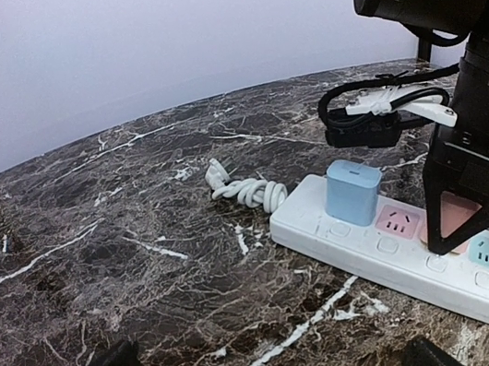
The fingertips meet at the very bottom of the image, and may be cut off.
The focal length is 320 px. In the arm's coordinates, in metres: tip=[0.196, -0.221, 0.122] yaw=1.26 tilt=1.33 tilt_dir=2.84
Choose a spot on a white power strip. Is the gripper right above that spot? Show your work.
White power strip: pixel (396, 261)
Spot straight below the gripper: below the picture
Error right in the picture ~ 0.087 m
Error up in the picture ~ 0.104 m
Picture right, in the arm's axes = (cos(yaw), sin(yaw)) = (cos(1.26), sin(1.26)) = (0.306, 0.952)
Picture up, in the arm's axes = (-sin(yaw), cos(yaw)) = (-0.952, 0.306)
Move = error right * picture right + error up * picture up = 0.087 * (0.306, 0.952) + 0.104 * (-0.952, 0.306) = (-0.072, 0.115) m
Target = tip + move = (0.196, -0.221) + (-0.072, 0.115) = (0.124, -0.106) m
Length of the move = sqrt((-0.072)**2 + 0.115**2) = 0.136 m
Lined up (within 0.02 m)? 0.136 >= 0.02, so no
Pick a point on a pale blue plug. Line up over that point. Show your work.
Pale blue plug: pixel (352, 183)
Spot straight below the gripper: below the picture
Error right in the picture ~ 0.059 m
Error up in the picture ~ 0.150 m
Picture right, in the arm's axes = (cos(yaw), sin(yaw)) = (cos(1.26), sin(1.26)) = (0.306, 0.952)
Picture up, in the arm's axes = (-sin(yaw), cos(yaw)) = (-0.952, 0.306)
Move = error right * picture right + error up * picture up = 0.059 * (0.306, 0.952) + 0.150 * (-0.952, 0.306) = (-0.125, 0.102) m
Target = tip + move = (0.196, -0.221) + (-0.125, 0.102) = (0.071, -0.119) m
Length of the move = sqrt((-0.125)**2 + 0.102**2) = 0.161 m
Lined up to begin with (within 0.02 m)? 0.161 >= 0.02, so no
